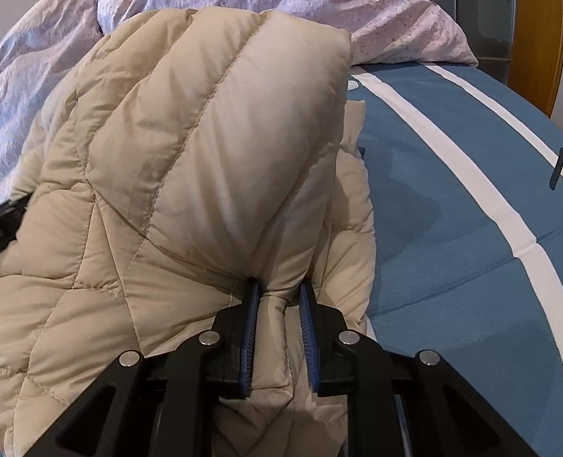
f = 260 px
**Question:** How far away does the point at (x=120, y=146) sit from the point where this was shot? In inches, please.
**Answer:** 3.2

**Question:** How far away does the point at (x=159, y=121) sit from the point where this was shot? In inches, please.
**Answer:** 3.1

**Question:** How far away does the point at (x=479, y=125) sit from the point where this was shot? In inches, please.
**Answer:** 7.6

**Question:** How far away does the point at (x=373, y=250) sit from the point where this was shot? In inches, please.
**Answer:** 5.1

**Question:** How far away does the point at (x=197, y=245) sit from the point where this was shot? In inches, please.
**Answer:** 3.6

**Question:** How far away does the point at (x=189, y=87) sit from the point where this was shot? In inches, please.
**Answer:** 3.0

